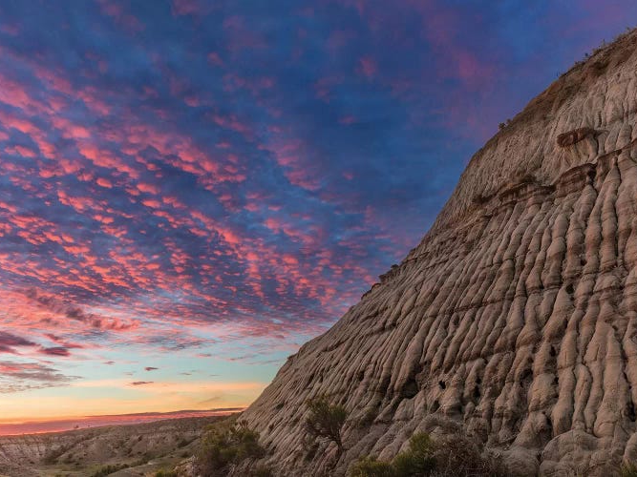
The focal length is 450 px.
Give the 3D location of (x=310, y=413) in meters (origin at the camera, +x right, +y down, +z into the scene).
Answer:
(-0.55, 12.65, 32.34)

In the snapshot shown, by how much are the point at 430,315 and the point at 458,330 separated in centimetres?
429

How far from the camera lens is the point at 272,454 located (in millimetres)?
35689

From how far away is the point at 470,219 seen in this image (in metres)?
41.3

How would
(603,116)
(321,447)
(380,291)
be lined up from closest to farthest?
(321,447)
(603,116)
(380,291)

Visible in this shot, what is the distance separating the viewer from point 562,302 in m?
23.6

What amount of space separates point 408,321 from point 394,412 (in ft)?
28.6

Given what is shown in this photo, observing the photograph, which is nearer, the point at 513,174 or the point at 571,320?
the point at 571,320

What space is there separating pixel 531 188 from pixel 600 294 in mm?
14389

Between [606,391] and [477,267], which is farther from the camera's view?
[477,267]

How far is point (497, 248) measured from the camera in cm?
3221

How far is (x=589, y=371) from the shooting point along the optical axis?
19.5 meters

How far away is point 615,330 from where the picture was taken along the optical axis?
66.4ft

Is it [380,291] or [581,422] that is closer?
[581,422]

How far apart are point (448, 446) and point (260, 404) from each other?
150ft

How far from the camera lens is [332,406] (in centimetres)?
2932

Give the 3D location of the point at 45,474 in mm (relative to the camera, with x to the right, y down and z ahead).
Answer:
(-46068, 39892, 74326)

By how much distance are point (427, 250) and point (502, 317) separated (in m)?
19.7

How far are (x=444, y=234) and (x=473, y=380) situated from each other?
23.3 metres

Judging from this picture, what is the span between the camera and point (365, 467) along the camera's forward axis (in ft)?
62.9

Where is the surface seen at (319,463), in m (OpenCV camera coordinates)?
(0.06, 14.24, 28.39)

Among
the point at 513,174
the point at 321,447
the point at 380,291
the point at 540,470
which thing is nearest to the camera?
the point at 540,470

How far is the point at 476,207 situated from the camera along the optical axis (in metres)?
43.5
